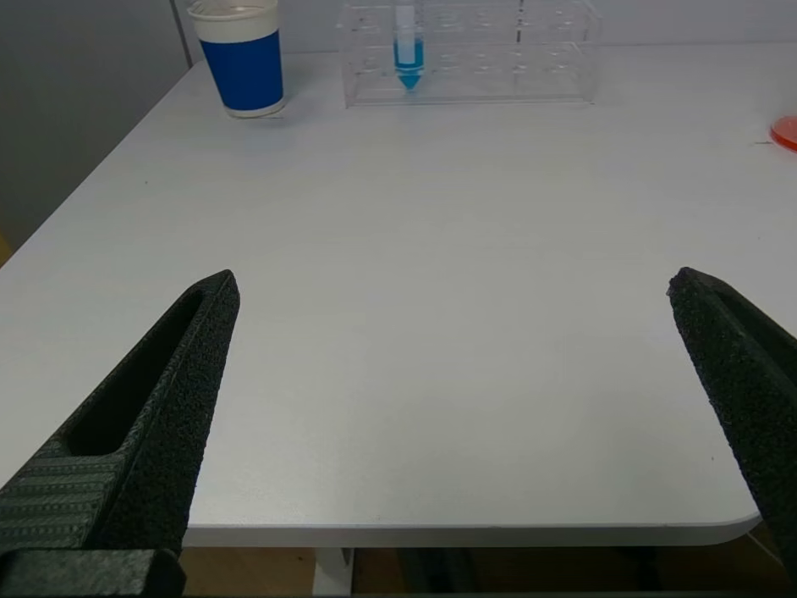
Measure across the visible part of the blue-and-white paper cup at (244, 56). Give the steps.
Actual span: about 6.7 cm
Edges: (206, 60), (280, 54)
Span in the image = sqrt((280 - 206)^2 + (60 - 54)^2) = 74 px
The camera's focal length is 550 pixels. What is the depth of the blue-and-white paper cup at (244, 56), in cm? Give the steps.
Distance = focal length * actual span / span in the image = 550 * 6.7 / 74 = 49.8 cm
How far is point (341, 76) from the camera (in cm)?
61.8
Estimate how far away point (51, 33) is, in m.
0.71
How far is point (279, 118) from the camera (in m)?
0.54
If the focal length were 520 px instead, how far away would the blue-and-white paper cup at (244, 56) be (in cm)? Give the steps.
Distance = focal length * actual span / span in the image = 520 * 6.7 / 74 = 47.1 cm
